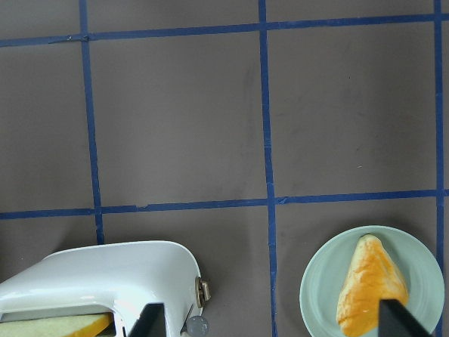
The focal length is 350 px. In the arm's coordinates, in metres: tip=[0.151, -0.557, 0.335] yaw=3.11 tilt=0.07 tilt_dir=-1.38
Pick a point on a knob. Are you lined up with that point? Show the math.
Knob: at (198, 326)
Going straight down, the gripper lands at: (256, 215)
Offset right in the picture ≈ -0.065 m
Offset up in the picture ≈ -0.098 m
Picture right, in the arm's axes = (cos(yaw), sin(yaw)) = (cos(3.11), sin(3.11)) = (-1.000, 0.032)
Picture up, in the arm's axes = (-sin(yaw), cos(yaw)) = (-0.032, -1.000)
Move = offset right * picture right + offset up * picture up = -0.065 * (-1.000, 0.032) + (-0.098) * (-0.032, -1.000) = (0.068, 0.096) m
Goal = tip + move = (0.151, -0.557) + (0.068, 0.096) = (0.219, -0.461) m
Length of the move = sqrt(0.068^2 + 0.096^2) = 0.118 m
Lined up (within 0.02 m)? 0.118 >= 0.02, so no
